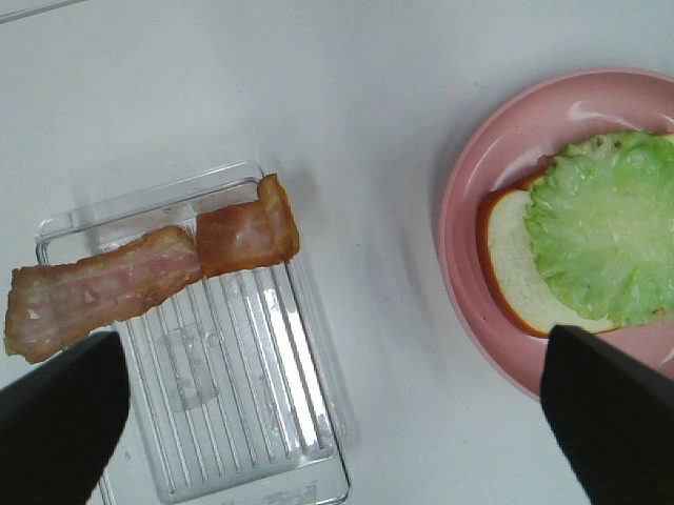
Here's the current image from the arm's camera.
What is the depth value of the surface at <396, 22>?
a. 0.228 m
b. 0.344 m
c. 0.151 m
b
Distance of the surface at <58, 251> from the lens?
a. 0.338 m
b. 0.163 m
a
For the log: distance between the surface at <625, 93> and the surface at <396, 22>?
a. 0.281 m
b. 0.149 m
b
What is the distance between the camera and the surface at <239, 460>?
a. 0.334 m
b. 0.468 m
a
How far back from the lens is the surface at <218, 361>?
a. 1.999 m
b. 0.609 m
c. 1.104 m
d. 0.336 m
d
